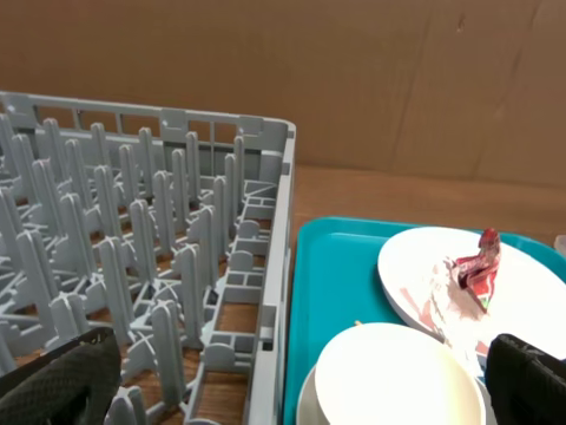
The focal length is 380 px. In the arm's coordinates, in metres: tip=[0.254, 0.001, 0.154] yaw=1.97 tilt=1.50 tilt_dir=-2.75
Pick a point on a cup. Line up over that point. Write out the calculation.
Cup: pixel (400, 372)
Where the gripper would land: below the picture
Offset right in the picture ≈ 0.058 m
Offset up in the picture ≈ 0.059 m
Picture right, in the arm's axes = (cos(yaw), sin(yaw)) = (cos(1.97), sin(1.97)) = (-0.389, 0.921)
Picture up, in the arm's axes = (-sin(yaw), cos(yaw)) = (-0.921, -0.389)
Move = offset right × picture right + offset up × picture up = 0.058 × (-0.389, 0.921) + 0.059 × (-0.921, -0.389) = (-0.077, 0.030) m
New position = tip + move = (0.254, 0.001) + (-0.077, 0.030) = (0.177, 0.031) m
Length of the move = √((-0.077)² + 0.030²) = 0.083 m
Already lined up (within 0.02 m)? 0.083 ≥ 0.02, so no
